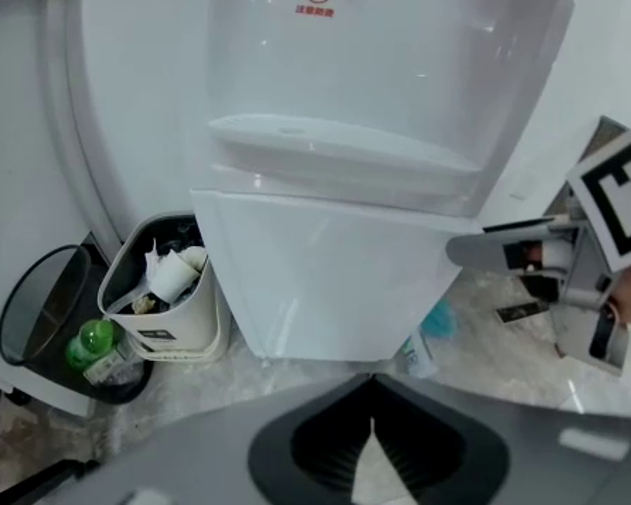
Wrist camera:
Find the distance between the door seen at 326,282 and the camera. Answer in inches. 10.0 inches
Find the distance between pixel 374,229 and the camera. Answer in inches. 7.7 inches
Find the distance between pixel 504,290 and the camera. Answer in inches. 23.9 inches
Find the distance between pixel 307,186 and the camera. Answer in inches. 6.7 inches
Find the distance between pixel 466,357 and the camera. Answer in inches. 17.2 inches
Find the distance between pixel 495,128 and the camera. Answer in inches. 5.4 inches
